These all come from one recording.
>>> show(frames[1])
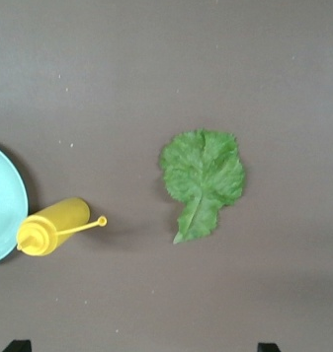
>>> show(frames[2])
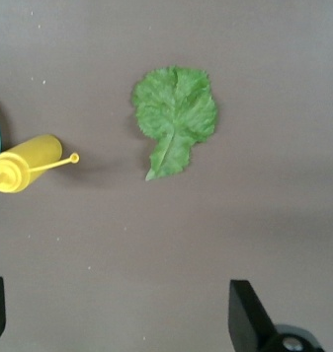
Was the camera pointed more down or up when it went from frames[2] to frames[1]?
Up
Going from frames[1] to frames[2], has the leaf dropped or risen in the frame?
Risen
